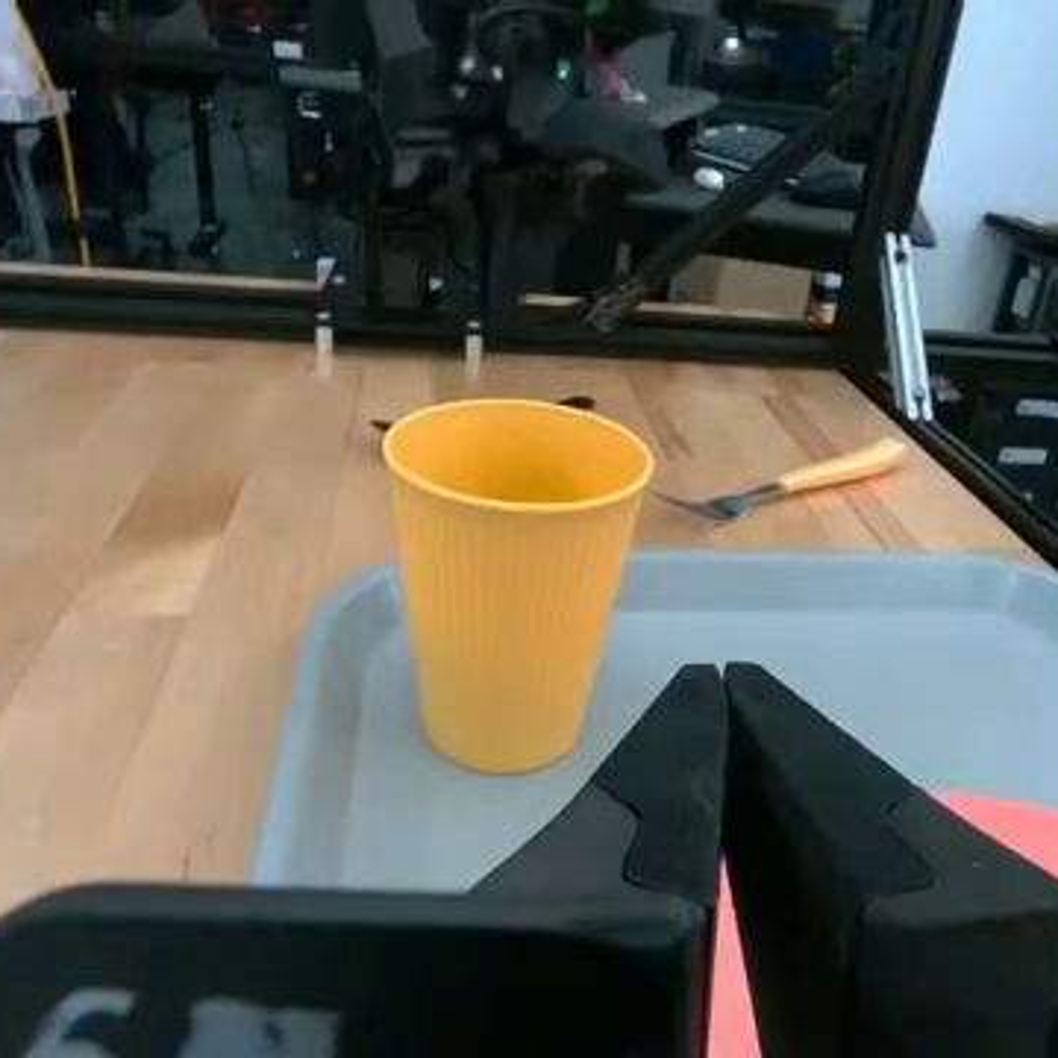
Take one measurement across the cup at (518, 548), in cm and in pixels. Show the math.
True size: about 12.5 cm
Edge pixels: (518, 401), (518, 771)
Size in the image = 771 - 401 = 370 px
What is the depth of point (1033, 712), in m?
0.39
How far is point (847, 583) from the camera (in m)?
0.43
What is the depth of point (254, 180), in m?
3.17
